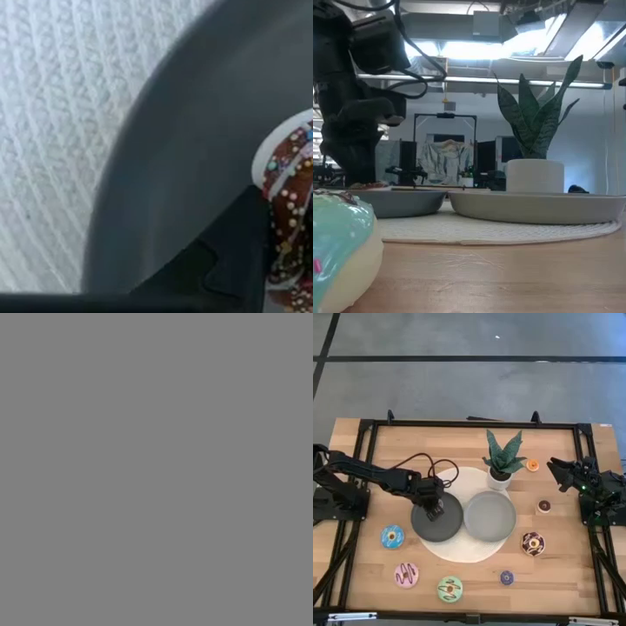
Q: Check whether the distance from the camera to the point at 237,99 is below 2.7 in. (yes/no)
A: No
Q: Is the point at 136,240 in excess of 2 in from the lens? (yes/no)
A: Yes
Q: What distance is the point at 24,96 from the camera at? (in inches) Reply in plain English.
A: Estimated at 5.1 in.
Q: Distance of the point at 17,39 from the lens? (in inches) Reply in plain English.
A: 5.0 in.
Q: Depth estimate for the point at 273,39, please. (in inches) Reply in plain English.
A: Approximately 4.8 in.
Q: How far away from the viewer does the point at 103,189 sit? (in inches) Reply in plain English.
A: Around 4.8 in.
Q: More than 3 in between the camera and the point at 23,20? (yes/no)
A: Yes
